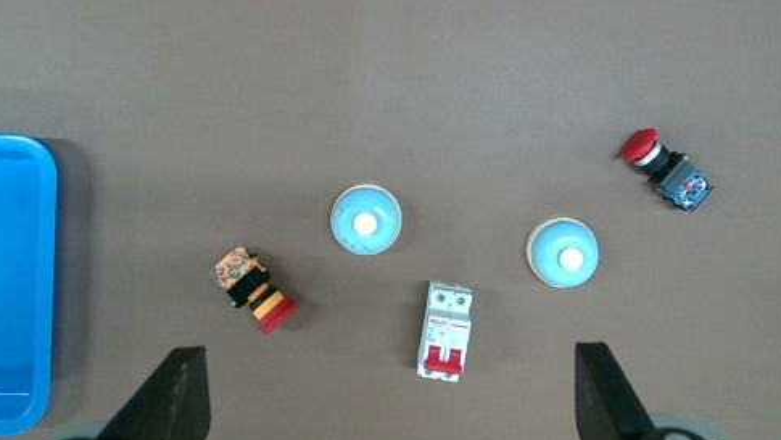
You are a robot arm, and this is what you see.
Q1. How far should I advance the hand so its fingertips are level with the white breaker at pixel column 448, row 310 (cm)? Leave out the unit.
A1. 35.4

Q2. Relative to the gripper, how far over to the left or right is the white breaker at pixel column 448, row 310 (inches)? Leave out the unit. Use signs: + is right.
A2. 1.1

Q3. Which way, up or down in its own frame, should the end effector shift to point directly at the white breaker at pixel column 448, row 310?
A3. down

